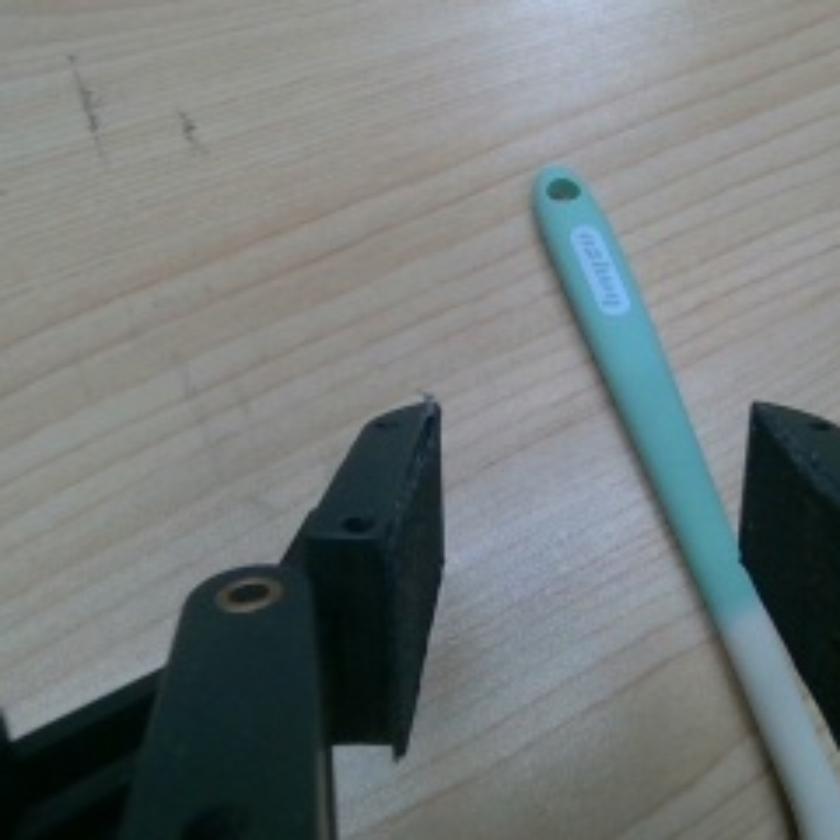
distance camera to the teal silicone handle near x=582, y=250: 6.6 inches
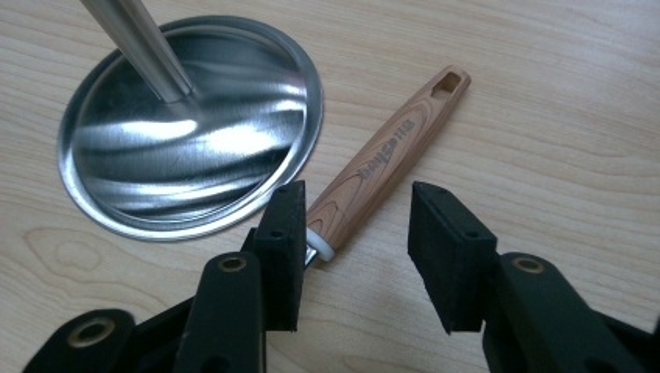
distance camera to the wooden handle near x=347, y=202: 5.5 inches
